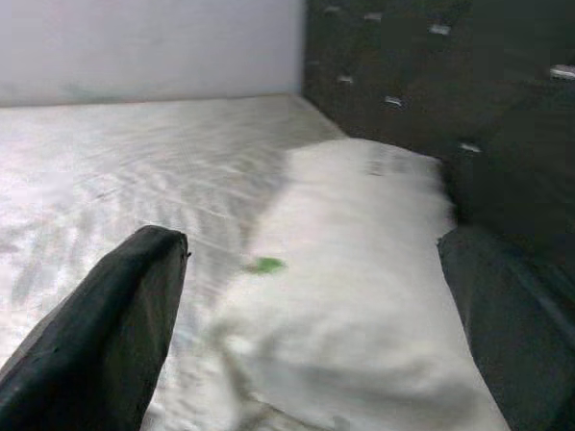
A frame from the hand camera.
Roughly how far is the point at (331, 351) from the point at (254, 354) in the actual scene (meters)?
about 0.087 m
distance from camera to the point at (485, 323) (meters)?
about 0.086 m
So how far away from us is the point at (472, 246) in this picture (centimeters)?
about 9.2 cm
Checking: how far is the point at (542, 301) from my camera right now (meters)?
about 0.068 m
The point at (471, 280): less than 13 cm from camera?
yep
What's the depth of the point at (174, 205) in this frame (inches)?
about 33.0 in
